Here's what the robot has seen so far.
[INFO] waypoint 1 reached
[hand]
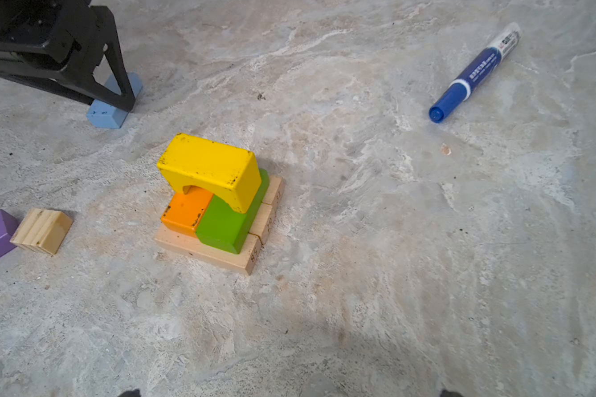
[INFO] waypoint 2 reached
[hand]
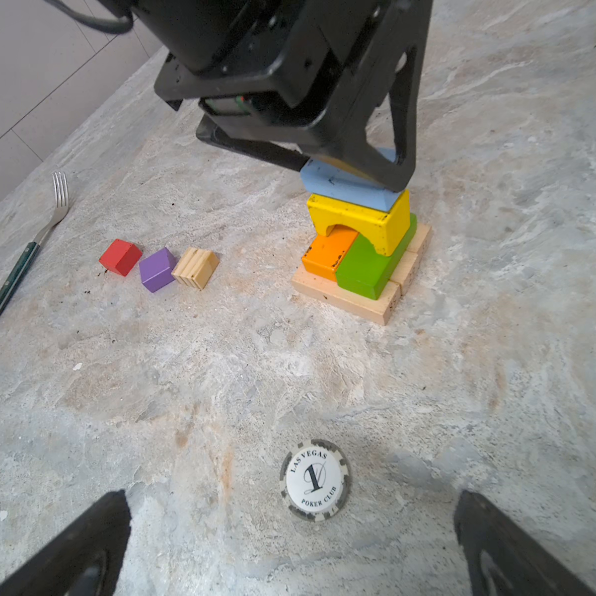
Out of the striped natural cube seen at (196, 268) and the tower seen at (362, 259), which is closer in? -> tower
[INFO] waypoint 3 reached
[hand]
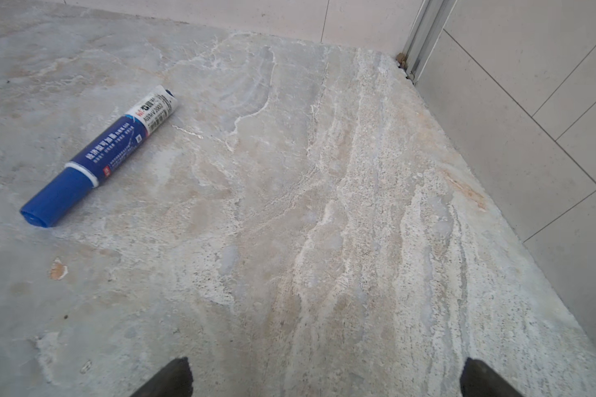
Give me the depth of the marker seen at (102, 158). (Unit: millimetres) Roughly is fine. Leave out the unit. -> 176
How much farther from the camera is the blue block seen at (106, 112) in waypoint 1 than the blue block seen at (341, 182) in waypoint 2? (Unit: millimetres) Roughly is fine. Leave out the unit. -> 97
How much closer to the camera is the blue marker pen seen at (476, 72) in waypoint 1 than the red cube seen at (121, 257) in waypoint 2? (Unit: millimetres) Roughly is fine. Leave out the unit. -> 77
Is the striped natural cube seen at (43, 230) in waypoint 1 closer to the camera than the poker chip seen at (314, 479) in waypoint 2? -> no
